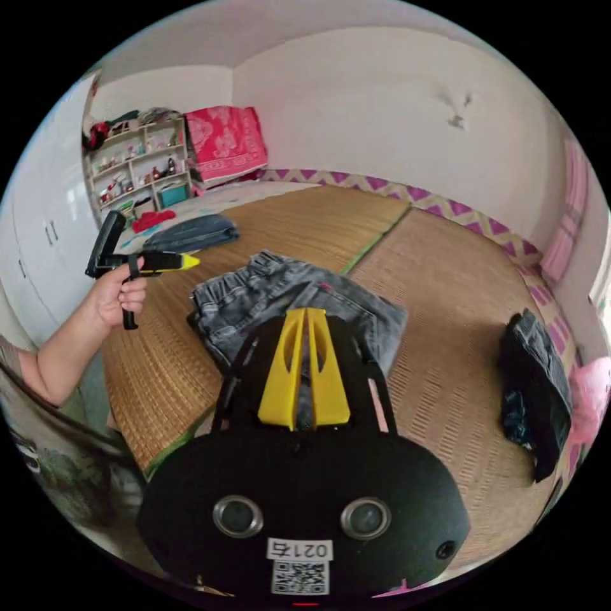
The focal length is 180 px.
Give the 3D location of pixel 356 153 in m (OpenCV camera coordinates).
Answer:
(0.457, -1.497, 1.293)

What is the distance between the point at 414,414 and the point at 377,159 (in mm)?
1894

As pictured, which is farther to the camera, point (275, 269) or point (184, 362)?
point (275, 269)

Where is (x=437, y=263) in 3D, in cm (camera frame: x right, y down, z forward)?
(50.6, -19.3, 59.5)

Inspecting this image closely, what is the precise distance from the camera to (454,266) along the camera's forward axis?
23.59 inches

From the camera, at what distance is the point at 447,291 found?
0.47 m

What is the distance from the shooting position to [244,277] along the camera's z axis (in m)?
0.39

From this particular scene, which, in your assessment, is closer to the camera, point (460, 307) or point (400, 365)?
point (400, 365)

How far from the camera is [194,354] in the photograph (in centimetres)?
29.9

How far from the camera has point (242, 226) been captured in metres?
0.76

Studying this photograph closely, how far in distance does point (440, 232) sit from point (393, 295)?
2.780 ft

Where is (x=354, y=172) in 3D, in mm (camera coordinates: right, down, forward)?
(446, -1359, 1433)

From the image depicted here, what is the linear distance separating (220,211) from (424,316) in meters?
1.22

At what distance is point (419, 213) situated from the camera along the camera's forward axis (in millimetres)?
1132

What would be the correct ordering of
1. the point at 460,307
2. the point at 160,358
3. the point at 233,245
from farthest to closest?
the point at 233,245 > the point at 460,307 > the point at 160,358

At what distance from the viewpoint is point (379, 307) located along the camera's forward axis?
1.158 feet

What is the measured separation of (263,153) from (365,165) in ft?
4.35

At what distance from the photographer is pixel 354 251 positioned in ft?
1.96

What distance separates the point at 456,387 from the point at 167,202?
2711 mm

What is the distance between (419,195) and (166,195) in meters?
2.65

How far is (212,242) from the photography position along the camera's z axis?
596 millimetres

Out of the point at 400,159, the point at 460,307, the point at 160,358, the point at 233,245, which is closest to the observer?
the point at 160,358

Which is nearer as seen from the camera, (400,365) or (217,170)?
(400,365)
